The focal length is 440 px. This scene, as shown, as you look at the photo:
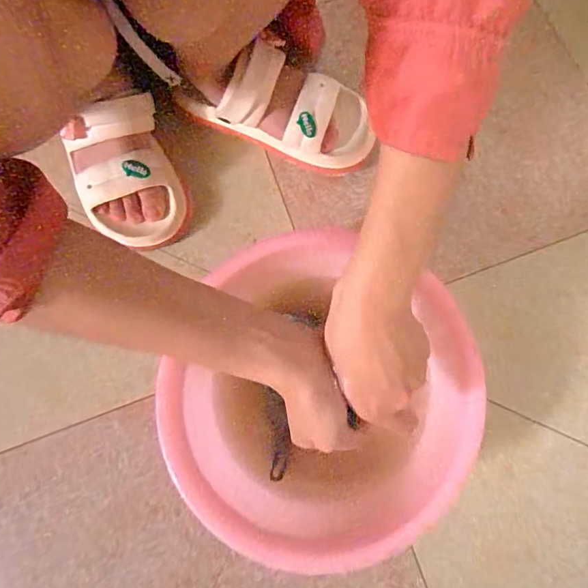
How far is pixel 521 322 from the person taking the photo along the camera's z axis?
1.609ft

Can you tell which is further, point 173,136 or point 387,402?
point 173,136

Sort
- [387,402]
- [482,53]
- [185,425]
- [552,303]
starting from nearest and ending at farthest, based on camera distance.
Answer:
[482,53] → [387,402] → [185,425] → [552,303]

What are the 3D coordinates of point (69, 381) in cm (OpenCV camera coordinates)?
(-24.7, 9.4, 52.8)

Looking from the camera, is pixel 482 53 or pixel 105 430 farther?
pixel 105 430

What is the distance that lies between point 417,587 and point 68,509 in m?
0.36

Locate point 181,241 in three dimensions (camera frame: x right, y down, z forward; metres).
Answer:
(-0.126, -0.063, 0.514)

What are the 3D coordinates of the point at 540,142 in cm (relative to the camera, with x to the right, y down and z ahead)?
(32.3, -20.0, 53.3)

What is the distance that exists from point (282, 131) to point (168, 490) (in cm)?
40.7

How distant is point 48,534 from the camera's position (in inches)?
19.69

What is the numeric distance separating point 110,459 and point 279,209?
0.33 metres

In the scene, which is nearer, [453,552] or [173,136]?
[453,552]

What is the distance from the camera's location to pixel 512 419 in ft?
1.53

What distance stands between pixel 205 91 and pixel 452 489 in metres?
0.48

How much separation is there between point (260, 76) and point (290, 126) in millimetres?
60

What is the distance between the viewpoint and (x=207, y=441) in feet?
1.43

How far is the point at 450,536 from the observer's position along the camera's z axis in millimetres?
459

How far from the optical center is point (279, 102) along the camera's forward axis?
47.7 centimetres

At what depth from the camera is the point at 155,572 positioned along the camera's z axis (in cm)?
48.6

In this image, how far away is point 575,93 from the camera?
549 mm

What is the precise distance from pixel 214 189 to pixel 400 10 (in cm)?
34.2

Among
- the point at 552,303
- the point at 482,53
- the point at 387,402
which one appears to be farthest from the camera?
the point at 552,303

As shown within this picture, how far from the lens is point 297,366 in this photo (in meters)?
0.32
